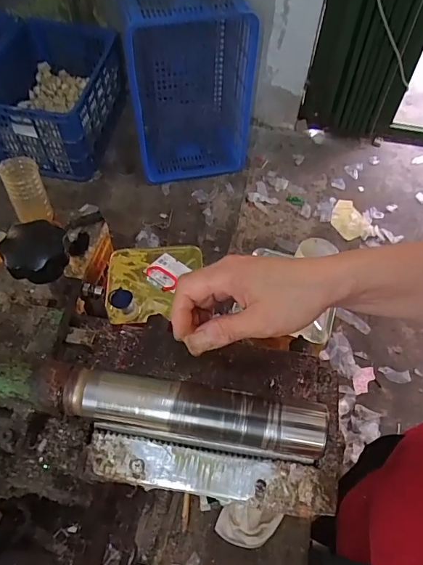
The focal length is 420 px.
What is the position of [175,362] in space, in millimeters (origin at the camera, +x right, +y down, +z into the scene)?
(-29, 66, 340)

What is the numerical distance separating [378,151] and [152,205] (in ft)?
3.76

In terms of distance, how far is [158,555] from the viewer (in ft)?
1.42

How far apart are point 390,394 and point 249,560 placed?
39.59 inches

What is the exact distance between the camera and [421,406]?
1281 mm

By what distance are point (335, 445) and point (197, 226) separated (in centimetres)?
138.8

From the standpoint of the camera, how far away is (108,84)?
179.6cm

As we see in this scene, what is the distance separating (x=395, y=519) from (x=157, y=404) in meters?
0.18

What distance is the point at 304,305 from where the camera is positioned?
0.28 m

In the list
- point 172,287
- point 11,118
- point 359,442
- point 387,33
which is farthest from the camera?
point 387,33

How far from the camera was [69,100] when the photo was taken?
6.319ft

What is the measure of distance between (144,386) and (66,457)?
0.08m

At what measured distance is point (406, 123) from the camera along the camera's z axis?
2.15 metres

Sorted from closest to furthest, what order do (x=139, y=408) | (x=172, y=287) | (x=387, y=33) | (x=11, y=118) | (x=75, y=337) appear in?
(x=139, y=408) < (x=75, y=337) < (x=172, y=287) < (x=11, y=118) < (x=387, y=33)

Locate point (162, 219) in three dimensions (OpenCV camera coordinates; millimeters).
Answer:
(-186, -239, 1634)

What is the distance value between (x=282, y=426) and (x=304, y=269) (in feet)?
0.35

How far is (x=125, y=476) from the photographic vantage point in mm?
295

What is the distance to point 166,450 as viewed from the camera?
0.30 meters

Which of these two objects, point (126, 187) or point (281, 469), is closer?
point (281, 469)

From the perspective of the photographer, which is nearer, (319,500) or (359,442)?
(319,500)

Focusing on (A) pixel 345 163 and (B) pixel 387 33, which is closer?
(B) pixel 387 33

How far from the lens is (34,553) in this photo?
332 mm

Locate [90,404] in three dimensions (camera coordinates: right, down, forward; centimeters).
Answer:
(-8.3, 8.4, 28.1)
